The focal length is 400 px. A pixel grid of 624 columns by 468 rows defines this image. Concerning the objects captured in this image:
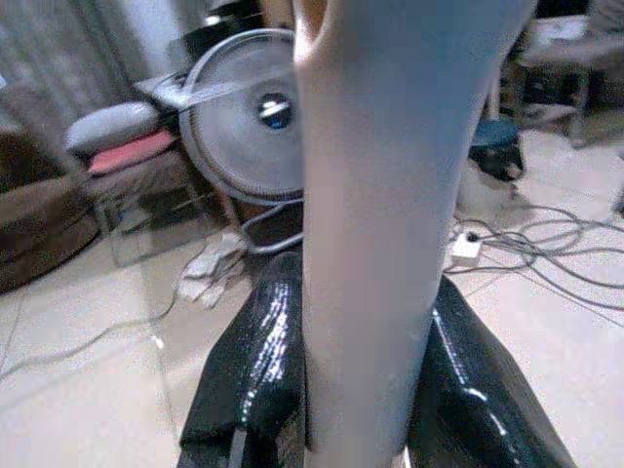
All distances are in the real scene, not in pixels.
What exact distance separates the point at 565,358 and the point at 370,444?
103.6 cm

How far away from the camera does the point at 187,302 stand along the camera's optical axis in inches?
54.47

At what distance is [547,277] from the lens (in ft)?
3.621

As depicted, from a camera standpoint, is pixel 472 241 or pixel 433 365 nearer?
pixel 433 365

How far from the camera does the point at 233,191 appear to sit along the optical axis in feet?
3.120

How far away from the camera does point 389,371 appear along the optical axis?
6.2 cm

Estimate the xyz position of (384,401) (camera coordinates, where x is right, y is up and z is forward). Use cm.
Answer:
(1.1, -2.8, 6.5)

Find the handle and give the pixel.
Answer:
[375, 224]

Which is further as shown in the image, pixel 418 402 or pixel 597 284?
pixel 597 284

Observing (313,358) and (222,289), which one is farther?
(222,289)

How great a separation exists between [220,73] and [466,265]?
892mm

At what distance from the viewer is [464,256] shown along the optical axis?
1214 mm

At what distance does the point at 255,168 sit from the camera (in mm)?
959

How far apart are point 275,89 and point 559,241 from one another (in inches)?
38.28

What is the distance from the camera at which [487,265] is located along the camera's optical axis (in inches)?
47.26

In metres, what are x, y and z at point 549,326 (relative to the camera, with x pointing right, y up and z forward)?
(0.583, -0.231, 0.976)

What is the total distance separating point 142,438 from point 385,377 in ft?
3.624

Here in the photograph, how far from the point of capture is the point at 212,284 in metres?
1.406
